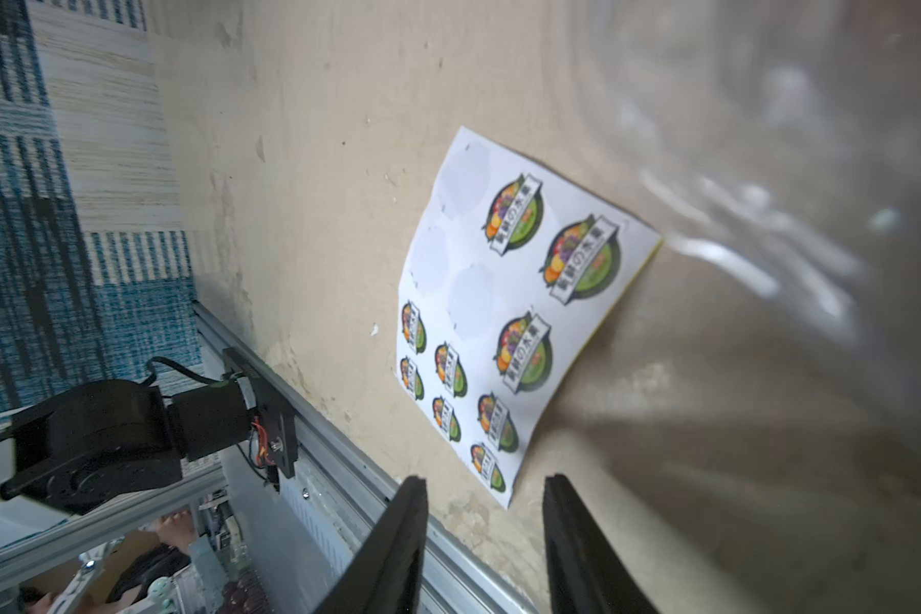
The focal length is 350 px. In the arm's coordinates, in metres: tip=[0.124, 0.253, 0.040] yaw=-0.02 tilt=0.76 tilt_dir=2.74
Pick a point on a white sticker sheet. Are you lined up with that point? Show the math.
White sticker sheet: at (527, 257)
Where the gripper would land if lowered vertically: (551, 447)
Offset right in the image: about -0.005 m
Offset up in the image: about 0.061 m
Image right, in the arm's axes = (cos(yaw), sin(yaw)) = (cos(-0.02), sin(-0.02)) = (1.000, -0.020)
Image up, in the arm's axes = (-sin(yaw), cos(yaw)) = (0.020, 1.000)
Move = offset right * image right + offset up * image up = -0.005 * (1.000, -0.020) + 0.061 * (0.020, 1.000) = (-0.004, 0.061) m
Target = tip + move = (0.124, 0.253) + (-0.004, 0.061) = (0.120, 0.314) m
Distance to move = sqrt((-0.004)^2 + 0.061^2) = 0.061 m
Lined up (within 0.02 m)? 0.061 >= 0.02, so no
